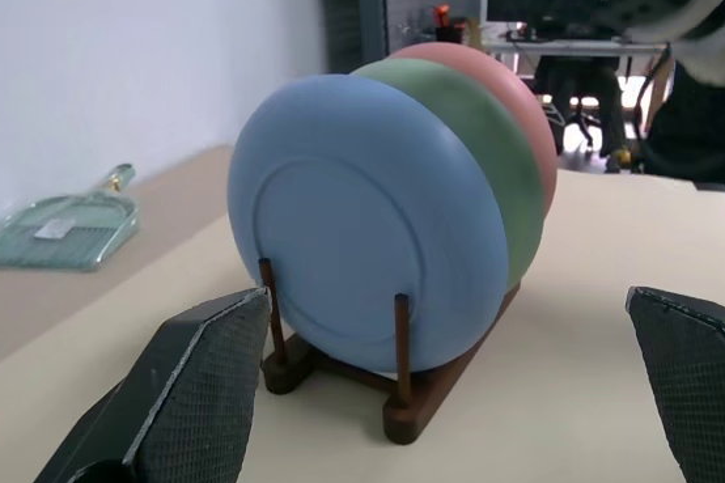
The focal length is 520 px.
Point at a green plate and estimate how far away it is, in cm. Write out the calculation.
Position in the image: (456, 100)
Edges: (406, 58), (539, 242)
Apparent size = sqrt((539 - 406)**2 + (242 - 58)**2) = 227 px
Actual size ~ 14.3 cm
Distance from the camera = focal length * actual size / apparent size = 520 * 14.3 / 227 = 32.8 cm
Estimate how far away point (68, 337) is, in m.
0.409
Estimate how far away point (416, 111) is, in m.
0.254
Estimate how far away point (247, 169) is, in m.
0.299
